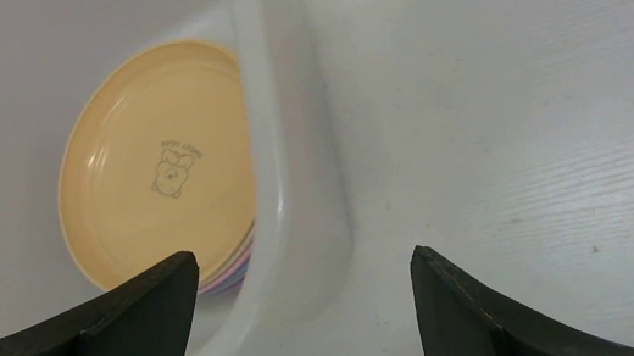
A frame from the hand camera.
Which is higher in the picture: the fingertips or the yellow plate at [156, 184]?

the yellow plate at [156, 184]

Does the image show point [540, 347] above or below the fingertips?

below

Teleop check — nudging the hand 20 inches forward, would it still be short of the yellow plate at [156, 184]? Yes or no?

no

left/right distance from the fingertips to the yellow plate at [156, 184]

left: 4.9 inches

